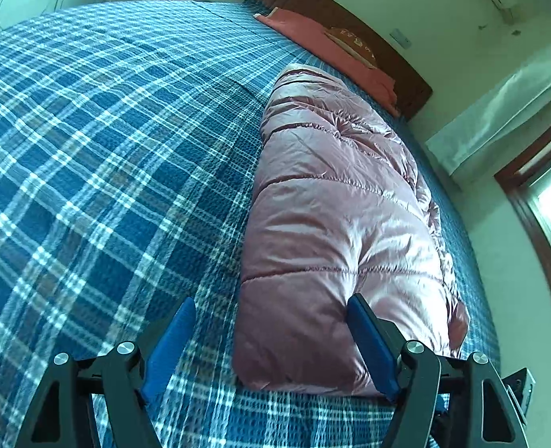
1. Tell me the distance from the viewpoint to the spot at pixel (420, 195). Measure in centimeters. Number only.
26.5
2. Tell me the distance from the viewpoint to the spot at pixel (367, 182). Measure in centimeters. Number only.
17.8
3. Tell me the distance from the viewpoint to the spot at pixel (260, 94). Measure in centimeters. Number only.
33.0
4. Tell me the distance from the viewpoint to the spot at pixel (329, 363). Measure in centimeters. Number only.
9.8
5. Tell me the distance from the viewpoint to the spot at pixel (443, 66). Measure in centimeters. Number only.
128.8
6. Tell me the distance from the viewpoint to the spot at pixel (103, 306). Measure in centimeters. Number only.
10.0
